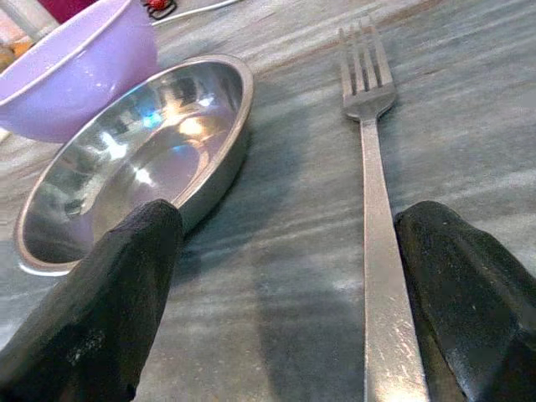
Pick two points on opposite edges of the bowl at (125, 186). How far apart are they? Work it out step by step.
True size ≈ 12.6 cm
Edges: (22, 268), (252, 86)
Apparent size = sqrt((252 - 22)^2 + (268 - 86)^2) = 293 px
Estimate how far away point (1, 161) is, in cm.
36.2
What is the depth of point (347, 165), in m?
0.131
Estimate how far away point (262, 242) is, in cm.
13.0
